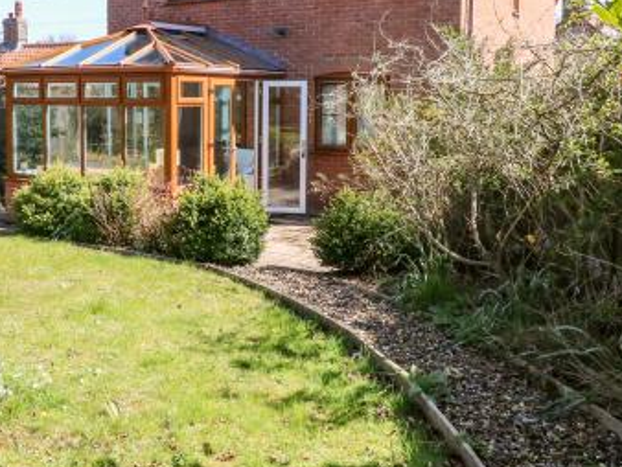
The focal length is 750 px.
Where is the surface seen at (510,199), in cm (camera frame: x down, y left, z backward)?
(-33, -175, -707)

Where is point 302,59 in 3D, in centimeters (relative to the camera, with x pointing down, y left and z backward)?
(-321, 16, -1374)

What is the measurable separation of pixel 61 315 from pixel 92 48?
7.37 metres

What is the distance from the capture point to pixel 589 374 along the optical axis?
480 centimetres

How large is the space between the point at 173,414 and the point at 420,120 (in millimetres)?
4540

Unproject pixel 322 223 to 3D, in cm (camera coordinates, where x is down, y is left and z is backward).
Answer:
(-13, -11, -870)

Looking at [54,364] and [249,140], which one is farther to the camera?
[249,140]

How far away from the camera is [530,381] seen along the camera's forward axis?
17.9ft

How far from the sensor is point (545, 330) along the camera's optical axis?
17.8ft

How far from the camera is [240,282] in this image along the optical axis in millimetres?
8423

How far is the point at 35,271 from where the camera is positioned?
340 inches

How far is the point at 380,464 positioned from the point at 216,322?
288 centimetres

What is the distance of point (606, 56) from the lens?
6076 mm

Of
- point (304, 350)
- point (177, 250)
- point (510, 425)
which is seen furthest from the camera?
point (177, 250)

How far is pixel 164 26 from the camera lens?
1373 cm

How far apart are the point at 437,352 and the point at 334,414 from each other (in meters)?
1.39

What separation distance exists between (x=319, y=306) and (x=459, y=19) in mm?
6951

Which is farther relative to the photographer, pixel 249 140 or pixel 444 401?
pixel 249 140

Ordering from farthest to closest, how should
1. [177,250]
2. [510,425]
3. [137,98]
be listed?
[137,98] → [177,250] → [510,425]

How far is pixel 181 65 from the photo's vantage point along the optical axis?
458 inches

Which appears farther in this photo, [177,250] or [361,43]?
[361,43]

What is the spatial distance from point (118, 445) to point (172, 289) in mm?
3729

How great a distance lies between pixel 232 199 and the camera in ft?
30.4
